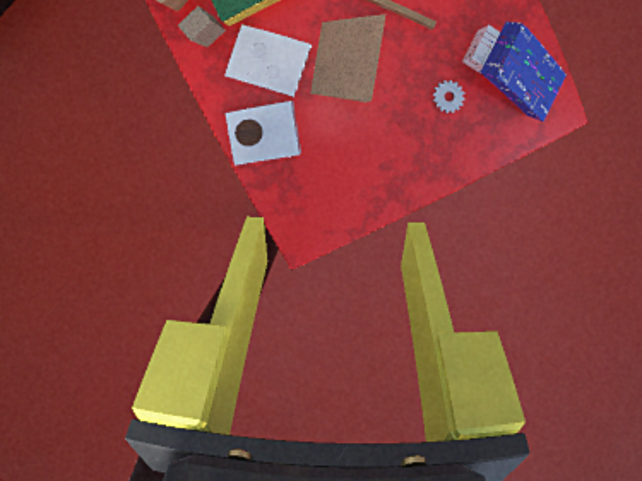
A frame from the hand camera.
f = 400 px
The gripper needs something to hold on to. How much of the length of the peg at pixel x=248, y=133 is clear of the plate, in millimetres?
~9 mm

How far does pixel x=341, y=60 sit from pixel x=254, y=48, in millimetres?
~131 mm

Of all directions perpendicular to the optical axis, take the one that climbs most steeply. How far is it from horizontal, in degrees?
~19°

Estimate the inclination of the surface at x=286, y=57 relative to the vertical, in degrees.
~89°

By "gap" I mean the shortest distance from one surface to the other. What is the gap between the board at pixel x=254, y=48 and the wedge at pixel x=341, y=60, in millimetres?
~8 mm

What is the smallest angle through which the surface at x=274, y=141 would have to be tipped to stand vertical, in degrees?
~90°

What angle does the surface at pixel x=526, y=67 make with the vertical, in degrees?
~64°

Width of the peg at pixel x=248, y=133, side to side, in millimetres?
~36 mm

